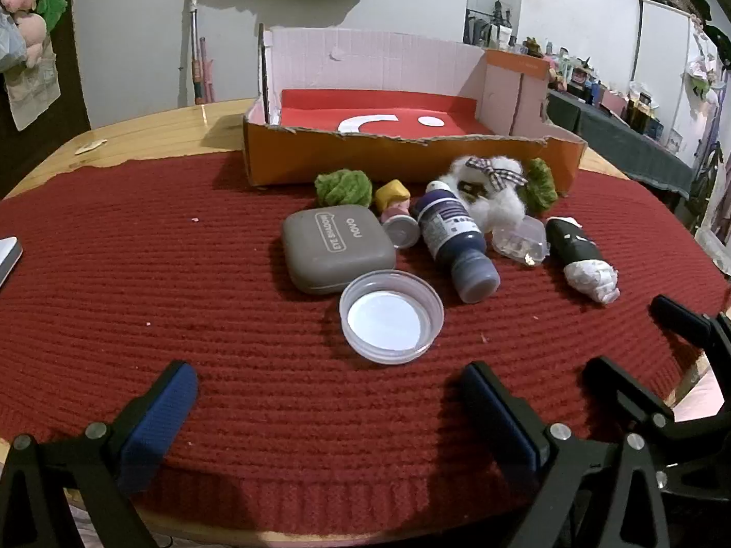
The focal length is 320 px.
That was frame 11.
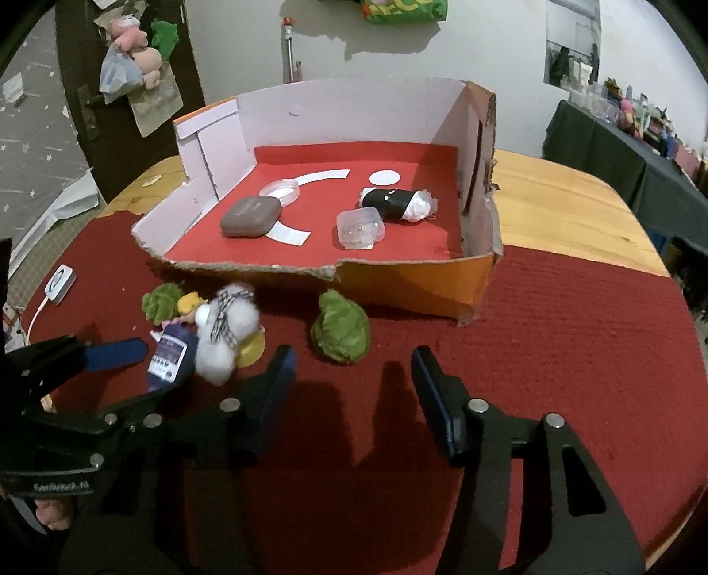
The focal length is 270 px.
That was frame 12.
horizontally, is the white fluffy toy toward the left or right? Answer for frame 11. Right
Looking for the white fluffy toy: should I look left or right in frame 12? Left
